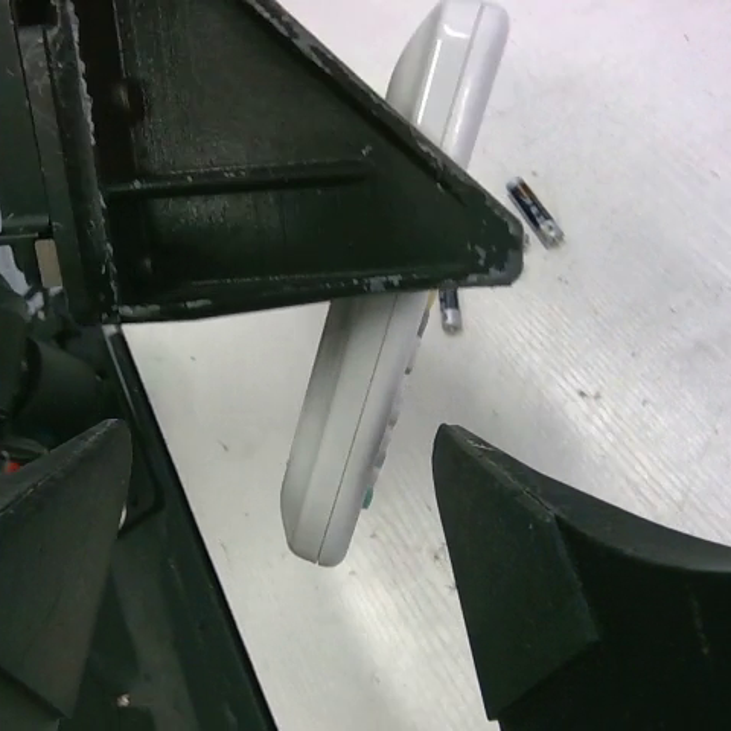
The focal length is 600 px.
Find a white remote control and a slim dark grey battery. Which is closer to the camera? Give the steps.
White remote control: pixel (443, 72), depth ≈ 11.6 cm
Slim dark grey battery: pixel (532, 209), depth ≈ 31.0 cm
Comparison: 11.6 < 31.0
Closer: white remote control
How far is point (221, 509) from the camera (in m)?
0.349
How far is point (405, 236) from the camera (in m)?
0.116
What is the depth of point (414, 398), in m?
0.316
